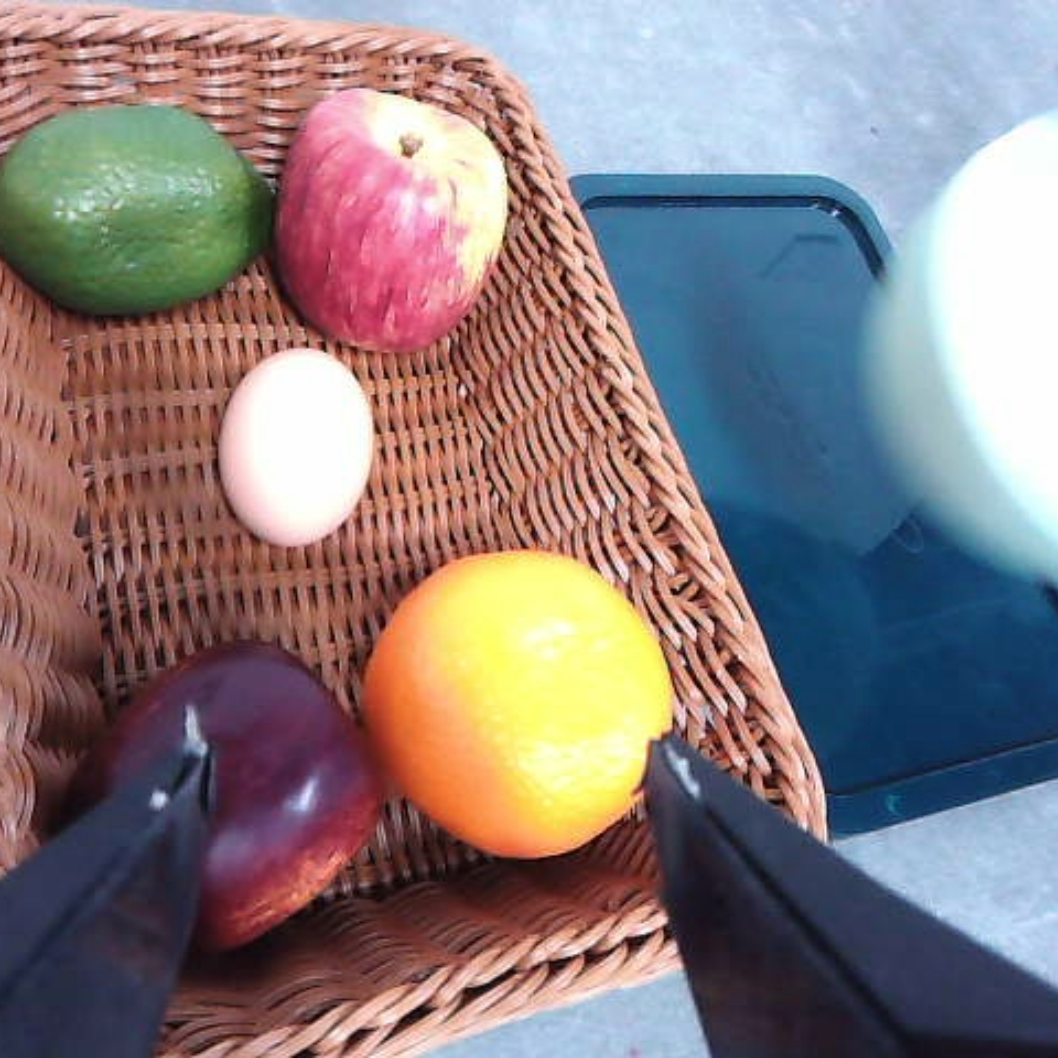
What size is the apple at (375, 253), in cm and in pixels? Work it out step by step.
Actual size ≈ 7.5 cm
Endpoints: (346, 341), (425, 104)
Size in the image = sqrt((425 - 346)^2 + (341 - 104)^2) = 250 px
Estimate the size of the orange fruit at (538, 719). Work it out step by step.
Actual size ≈ 7.3 cm
Endpoints: (412, 592), (627, 808)
Size in the image = sqrt((627 - 412)^2 + (808 - 592)^2) = 305 px
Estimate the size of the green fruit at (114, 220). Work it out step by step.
Actual size ≈ 6.8 cm
Endpoints: (44, 291), (209, 126)
Size in the image = sqrt((209 - 44)^2 + (291 - 126)^2) = 233 px
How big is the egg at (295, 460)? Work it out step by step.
Actual size ≈ 5.6 cm
Endpoints: (295, 349), (295, 545)
Size in the image = 545 - 349 = 196 px
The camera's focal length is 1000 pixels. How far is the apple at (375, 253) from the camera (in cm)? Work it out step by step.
Depth = focal length * actual size / size in the image = 1000 * 7.5 / 250 = 30.0 cm
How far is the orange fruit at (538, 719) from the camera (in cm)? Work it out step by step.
Depth = focal length * actual size / size in the image = 1000 * 7.3 / 305 = 23.9 cm
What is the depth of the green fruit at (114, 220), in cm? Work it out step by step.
Depth = focal length * actual size / size in the image = 1000 * 6.8 / 233 = 29.2 cm
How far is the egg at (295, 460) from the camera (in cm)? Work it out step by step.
Depth = focal length * actual size / size in the image = 1000 * 5.6 / 196 = 28.6 cm
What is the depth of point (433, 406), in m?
0.34
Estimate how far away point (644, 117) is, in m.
0.46
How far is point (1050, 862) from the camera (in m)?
0.34
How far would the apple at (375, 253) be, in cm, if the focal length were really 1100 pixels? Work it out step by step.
Depth = focal length * actual size / size in the image = 1100 * 7.5 / 250 = 33.0 cm
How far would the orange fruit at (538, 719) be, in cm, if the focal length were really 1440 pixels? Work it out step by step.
Depth = focal length * actual size / size in the image = 1440 * 7.3 / 305 = 34.5 cm
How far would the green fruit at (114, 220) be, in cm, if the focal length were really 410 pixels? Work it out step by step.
Depth = focal length * actual size / size in the image = 410 * 6.8 / 233 = 12.0 cm
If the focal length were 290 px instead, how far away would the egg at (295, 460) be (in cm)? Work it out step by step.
Depth = focal length * actual size / size in the image = 290 * 5.6 / 196 = 8.3 cm
